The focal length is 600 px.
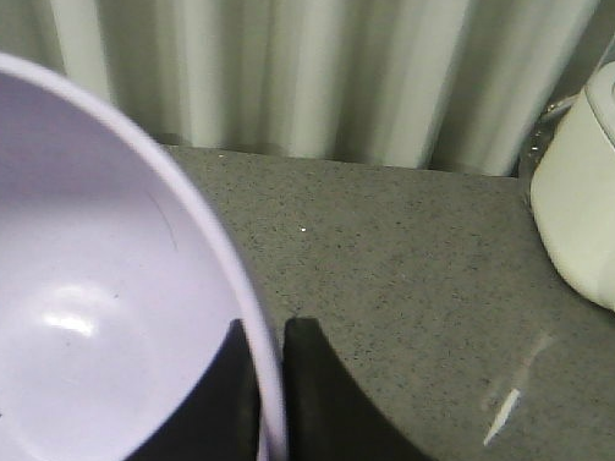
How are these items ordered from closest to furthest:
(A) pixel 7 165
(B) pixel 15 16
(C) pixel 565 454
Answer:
(A) pixel 7 165 → (C) pixel 565 454 → (B) pixel 15 16

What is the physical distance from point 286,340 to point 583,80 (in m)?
0.667

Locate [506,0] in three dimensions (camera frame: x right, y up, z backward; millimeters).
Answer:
(206, 238, -638)

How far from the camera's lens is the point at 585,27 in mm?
629

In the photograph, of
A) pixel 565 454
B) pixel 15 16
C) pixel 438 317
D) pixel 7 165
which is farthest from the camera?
pixel 15 16

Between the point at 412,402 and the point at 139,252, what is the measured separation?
421 mm

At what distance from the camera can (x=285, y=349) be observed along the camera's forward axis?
10.4cm

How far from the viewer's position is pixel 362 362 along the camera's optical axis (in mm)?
552

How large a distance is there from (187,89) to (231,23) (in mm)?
98

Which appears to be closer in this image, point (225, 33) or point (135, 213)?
point (135, 213)

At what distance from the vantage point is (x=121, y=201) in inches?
5.95

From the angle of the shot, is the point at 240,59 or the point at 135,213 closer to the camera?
the point at 135,213

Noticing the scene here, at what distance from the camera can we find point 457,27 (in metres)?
0.615

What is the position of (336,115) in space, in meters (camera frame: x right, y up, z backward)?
(0.034, 0.134, -0.708)

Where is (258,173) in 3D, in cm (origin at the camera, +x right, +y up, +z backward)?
(-5.8, 6.8, -71.2)

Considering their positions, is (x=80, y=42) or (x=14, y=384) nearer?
(x=14, y=384)

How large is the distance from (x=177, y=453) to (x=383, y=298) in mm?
539

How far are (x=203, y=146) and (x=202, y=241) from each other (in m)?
0.614

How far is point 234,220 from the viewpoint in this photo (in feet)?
2.148

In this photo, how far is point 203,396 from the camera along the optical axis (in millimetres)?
87

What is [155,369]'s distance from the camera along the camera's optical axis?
0.161 m

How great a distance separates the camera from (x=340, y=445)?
0.250 feet

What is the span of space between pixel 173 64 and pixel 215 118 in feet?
0.253
